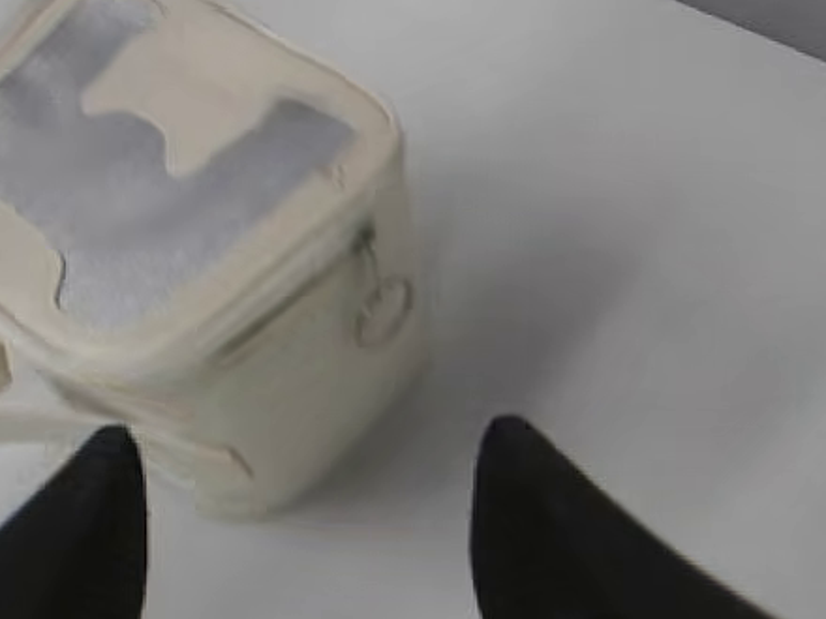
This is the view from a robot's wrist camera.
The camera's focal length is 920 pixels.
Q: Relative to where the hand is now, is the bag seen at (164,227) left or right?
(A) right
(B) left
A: (B) left
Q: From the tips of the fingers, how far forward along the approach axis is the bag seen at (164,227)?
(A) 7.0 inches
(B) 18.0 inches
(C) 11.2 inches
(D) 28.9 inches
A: (A) 7.0 inches
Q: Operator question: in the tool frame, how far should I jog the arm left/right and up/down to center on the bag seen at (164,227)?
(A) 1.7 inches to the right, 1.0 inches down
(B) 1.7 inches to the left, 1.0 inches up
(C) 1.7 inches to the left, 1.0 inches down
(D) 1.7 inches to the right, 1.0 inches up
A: (C) 1.7 inches to the left, 1.0 inches down
